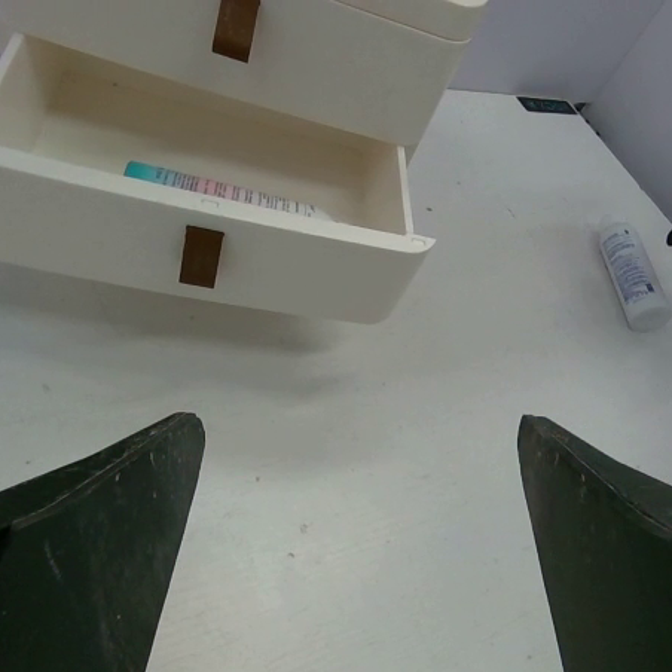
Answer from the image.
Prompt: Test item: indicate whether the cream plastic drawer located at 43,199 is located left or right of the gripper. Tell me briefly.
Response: Left.

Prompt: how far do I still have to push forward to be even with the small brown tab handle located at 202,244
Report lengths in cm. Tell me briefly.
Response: 17.1 centimetres more.

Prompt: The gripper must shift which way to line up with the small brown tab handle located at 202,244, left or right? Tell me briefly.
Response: Looks like left.

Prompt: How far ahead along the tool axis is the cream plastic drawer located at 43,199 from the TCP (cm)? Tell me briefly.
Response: I'd say 16.9 centimetres.

